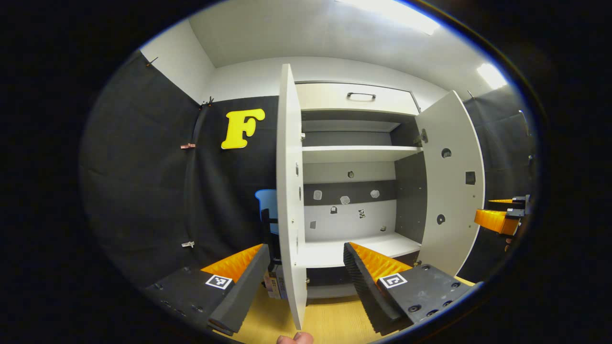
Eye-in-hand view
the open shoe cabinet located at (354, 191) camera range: 29.6 inches
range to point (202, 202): 31.8 inches
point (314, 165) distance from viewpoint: 30.5 inches
